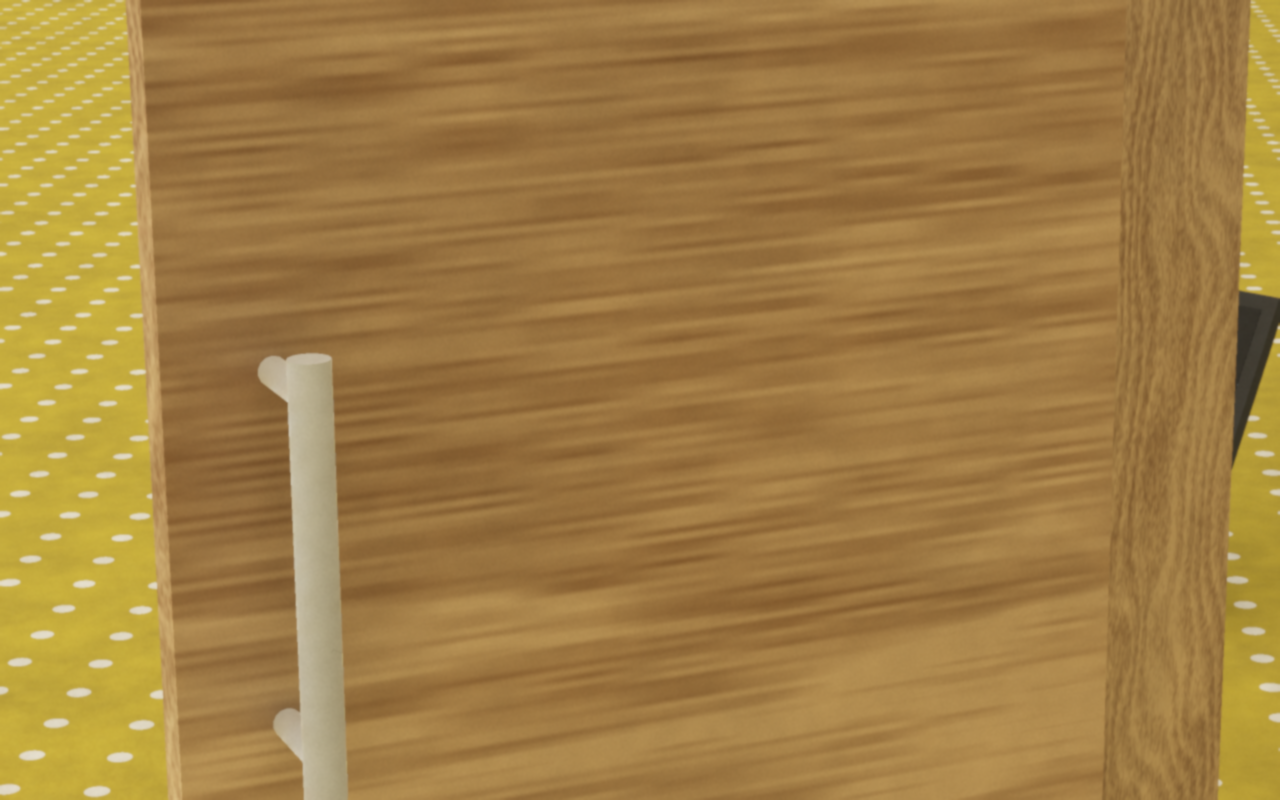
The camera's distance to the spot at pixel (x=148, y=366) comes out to 0.77m.
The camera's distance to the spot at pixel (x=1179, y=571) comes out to 0.99m.
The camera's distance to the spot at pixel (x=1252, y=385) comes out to 1.76m.
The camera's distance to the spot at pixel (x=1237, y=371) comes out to 1.77m.
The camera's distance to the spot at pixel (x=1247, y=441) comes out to 2.15m.
